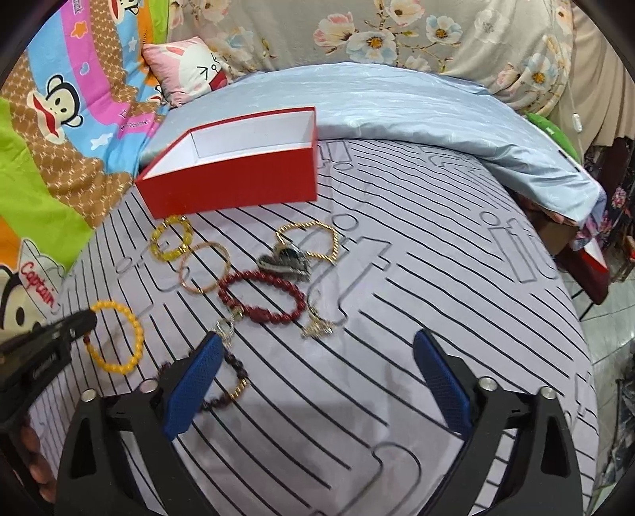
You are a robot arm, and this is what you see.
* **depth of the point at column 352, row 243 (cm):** 22.5
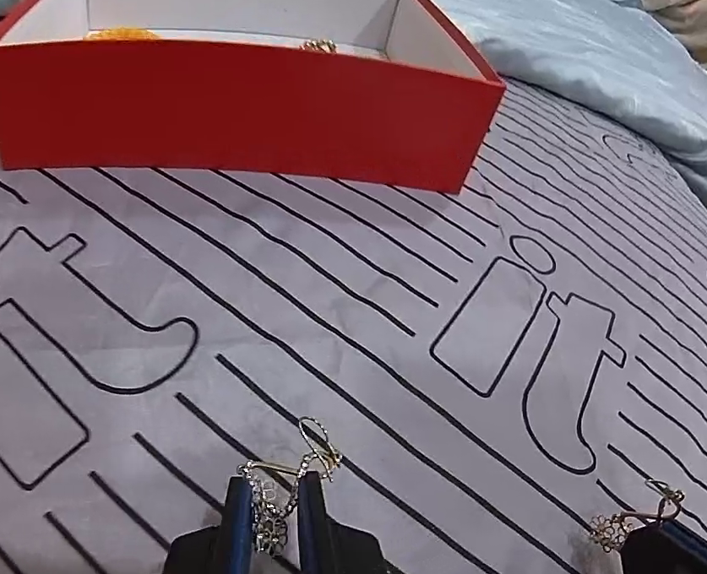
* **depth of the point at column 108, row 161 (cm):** 21.3
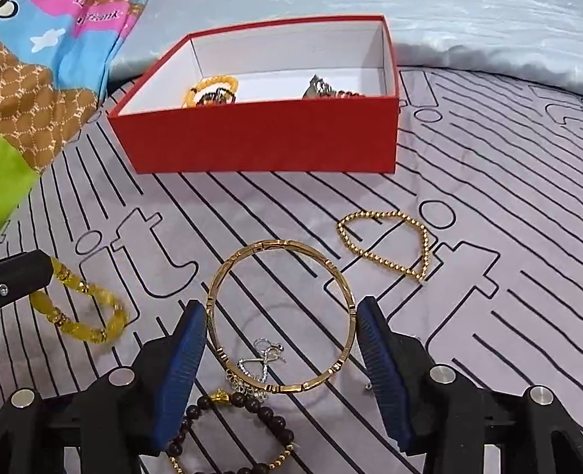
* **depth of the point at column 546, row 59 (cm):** 28.9
